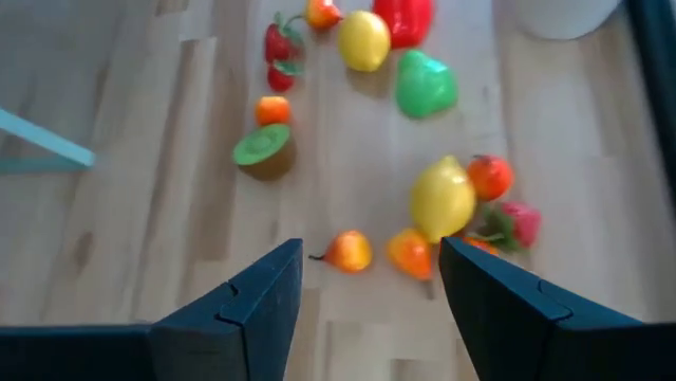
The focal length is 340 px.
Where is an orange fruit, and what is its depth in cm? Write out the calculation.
Pixel: (410, 254)
Edges: (409, 229), (409, 275)
Apparent size = 275 - 229 = 46 px
Real size ≈ 3.1 cm
Distance from the camera = focal length * real size / apparent size = 340 * 3.1 / 46 = 22.9 cm
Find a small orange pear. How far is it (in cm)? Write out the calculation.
Pixel: (349, 252)
Edges: (332, 240), (355, 272)
Apparent size = sqrt((355 - 332)^2 + (272 - 240)^2) = 39 px
Real size ≈ 2.7 cm
Distance from the camera = focal length * real size / apparent size = 340 * 2.7 / 39 = 23.5 cm
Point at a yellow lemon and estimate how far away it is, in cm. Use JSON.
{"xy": [442, 198], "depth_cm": 22.2}
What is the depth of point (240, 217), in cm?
29.0
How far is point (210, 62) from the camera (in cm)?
34.6
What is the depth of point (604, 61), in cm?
25.7
